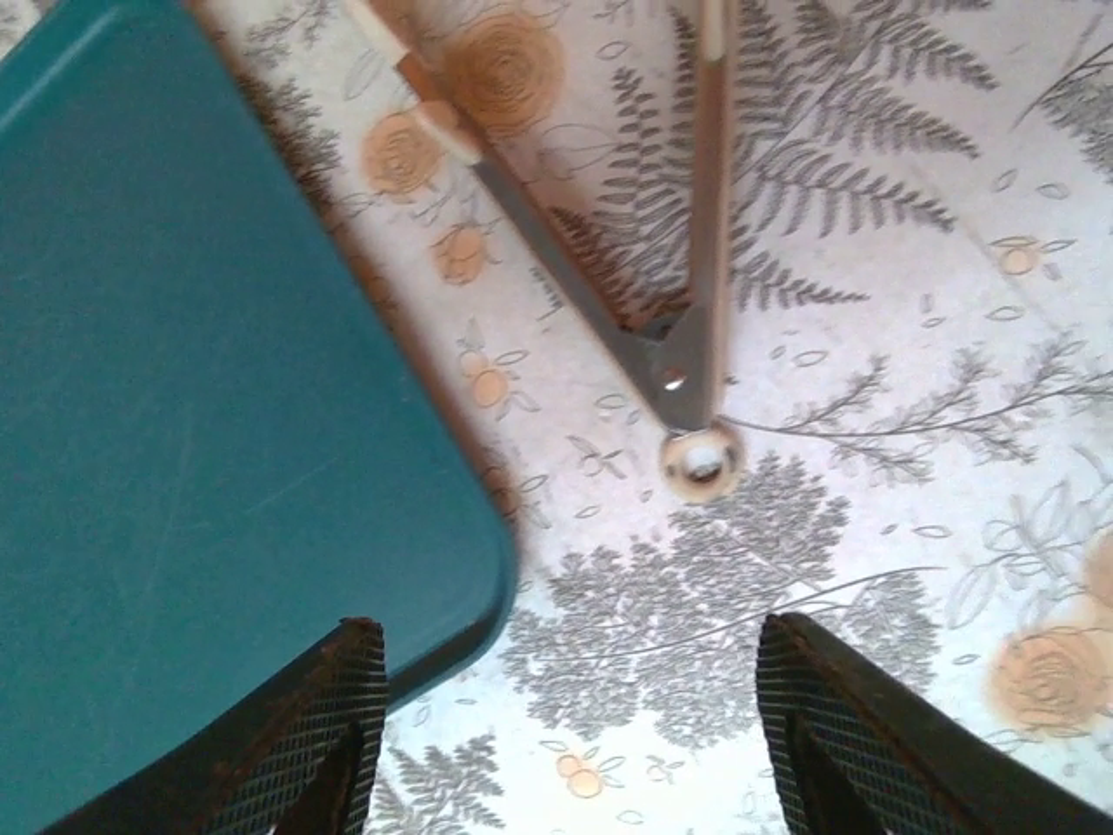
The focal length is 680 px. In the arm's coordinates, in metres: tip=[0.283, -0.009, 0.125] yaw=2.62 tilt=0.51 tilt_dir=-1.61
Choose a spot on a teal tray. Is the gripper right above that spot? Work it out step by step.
Teal tray: at (233, 474)
Going straight down, the gripper lands at: (665, 518)
Offset right in the picture ≈ -0.151 m
Offset up in the picture ≈ 0.012 m
Picture right, in the arm's axes = (cos(yaw), sin(yaw)) = (cos(2.62), sin(2.62)) = (-0.867, 0.498)
Picture up, in the arm's axes = (-sin(yaw), cos(yaw)) = (-0.498, -0.867)
Move = offset right * picture right + offset up * picture up = -0.151 * (-0.867, 0.498) + 0.012 * (-0.498, -0.867) = (0.125, -0.086) m
New position = tip + move = (0.283, -0.009) + (0.125, -0.086) = (0.408, -0.095) m
Length of the move = sqrt(0.125^2 + (-0.086)^2) = 0.152 m
Lined up (within 0.02 m)? 0.152 >= 0.02, so no
